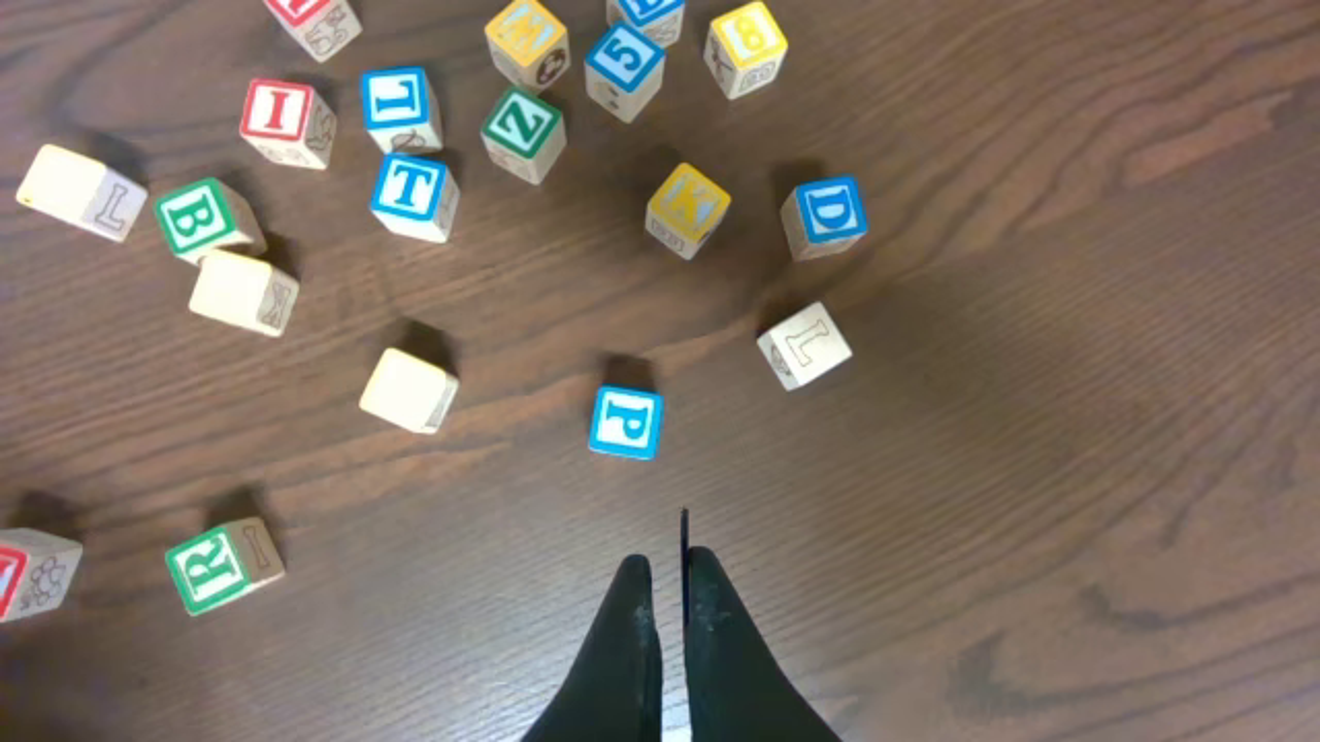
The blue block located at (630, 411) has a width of 30 millimetres.
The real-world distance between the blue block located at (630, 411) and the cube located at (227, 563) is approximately 186 millimetres.
